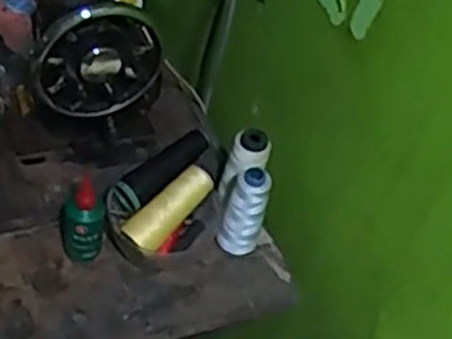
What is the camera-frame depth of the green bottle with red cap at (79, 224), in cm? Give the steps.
Edges: (85, 175), (85, 262)
Physical span across the line of sight: about 9.1 cm
Apparent span = 262 - 175 = 87 px
Focal length: about 750 px
Distance = focal length * physical span / apparent span = 750 * 9.1 / 87 = 78.4 cm
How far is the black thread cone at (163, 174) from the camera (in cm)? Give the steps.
Edges: (109, 209), (205, 137)
Physical span across the line of sight: about 13.0 cm
Apparent span = sqrt((205 - 109)^2 + (209 - 137)^2) = 120 px
Distance = focal length * physical span / apparent span = 750 * 13.0 / 120 = 81.2 cm
